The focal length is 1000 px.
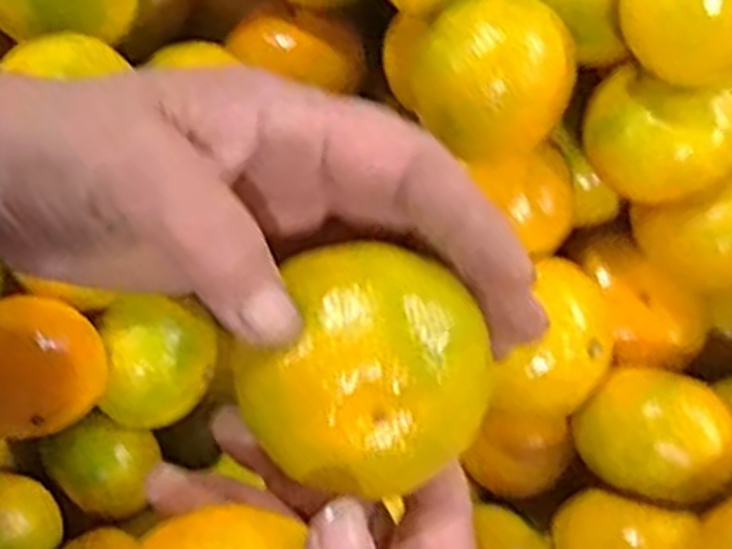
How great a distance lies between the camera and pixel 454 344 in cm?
26.9

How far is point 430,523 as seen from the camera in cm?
29.2

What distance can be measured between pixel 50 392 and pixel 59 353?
1.7 centimetres

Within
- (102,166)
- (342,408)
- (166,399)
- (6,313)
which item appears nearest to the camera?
(102,166)

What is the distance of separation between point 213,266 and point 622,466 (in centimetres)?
23.7

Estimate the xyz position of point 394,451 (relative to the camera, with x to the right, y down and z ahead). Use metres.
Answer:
(0.007, 0.047, 0.268)

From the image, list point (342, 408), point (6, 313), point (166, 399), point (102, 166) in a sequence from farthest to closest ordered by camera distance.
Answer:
1. point (166, 399)
2. point (6, 313)
3. point (342, 408)
4. point (102, 166)

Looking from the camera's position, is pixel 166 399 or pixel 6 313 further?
pixel 166 399

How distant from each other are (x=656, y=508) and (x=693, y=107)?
0.162m

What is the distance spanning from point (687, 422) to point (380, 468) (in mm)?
189

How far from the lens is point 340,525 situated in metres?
0.250

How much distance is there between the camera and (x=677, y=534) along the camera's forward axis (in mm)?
416

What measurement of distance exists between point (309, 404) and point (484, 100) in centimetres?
16.5

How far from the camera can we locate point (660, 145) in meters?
0.402

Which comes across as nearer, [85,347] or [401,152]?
[401,152]

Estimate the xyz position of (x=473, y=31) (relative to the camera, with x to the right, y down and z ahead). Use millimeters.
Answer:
(39, -88, 375)

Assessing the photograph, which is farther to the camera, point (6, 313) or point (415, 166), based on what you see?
point (6, 313)

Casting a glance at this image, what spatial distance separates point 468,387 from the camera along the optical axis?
26.8 cm

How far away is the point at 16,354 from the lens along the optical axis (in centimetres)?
39.0

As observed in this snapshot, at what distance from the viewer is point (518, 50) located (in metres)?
0.374

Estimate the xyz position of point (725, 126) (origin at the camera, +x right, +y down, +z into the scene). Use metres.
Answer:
(0.134, -0.055, 0.396)

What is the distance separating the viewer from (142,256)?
0.277m

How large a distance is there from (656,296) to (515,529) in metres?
0.119
